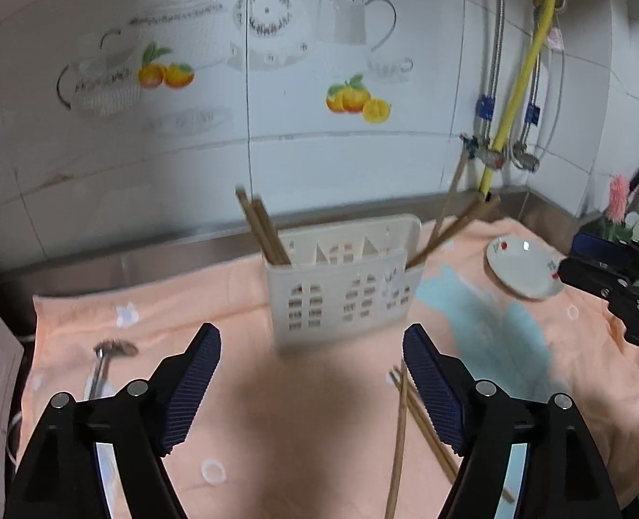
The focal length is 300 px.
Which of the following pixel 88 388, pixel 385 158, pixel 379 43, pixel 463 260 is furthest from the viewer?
pixel 463 260

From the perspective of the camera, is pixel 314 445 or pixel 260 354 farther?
pixel 260 354

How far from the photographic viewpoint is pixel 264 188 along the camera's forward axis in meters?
0.381

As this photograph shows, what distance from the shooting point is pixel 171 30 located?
0.217 meters

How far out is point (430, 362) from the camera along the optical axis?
0.091 m

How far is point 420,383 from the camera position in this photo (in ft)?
0.320

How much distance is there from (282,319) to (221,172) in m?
0.195

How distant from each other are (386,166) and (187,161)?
0.288m

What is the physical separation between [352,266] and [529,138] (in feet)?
1.860

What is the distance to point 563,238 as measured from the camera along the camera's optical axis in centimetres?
51.1

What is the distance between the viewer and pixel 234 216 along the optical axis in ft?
1.273

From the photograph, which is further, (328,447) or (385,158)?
(385,158)

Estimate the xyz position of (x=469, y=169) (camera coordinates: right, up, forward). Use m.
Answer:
(0.293, 0.172, 0.502)

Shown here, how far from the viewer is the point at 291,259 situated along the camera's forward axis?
339mm

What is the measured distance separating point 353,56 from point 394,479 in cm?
48.9

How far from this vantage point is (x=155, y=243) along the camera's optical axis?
13.45 inches

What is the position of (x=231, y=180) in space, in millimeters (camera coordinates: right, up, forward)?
(-112, 101, 358)

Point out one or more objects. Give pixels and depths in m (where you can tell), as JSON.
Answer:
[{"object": "brush", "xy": [618, 198]}, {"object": "peach towel", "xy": [260, 420], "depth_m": 0.285}, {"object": "small white dish", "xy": [524, 271], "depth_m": 0.496}, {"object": "white slotted utensil holder", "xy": [342, 286], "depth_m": 0.308}, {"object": "metal spoon", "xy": [99, 367], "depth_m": 0.282}]
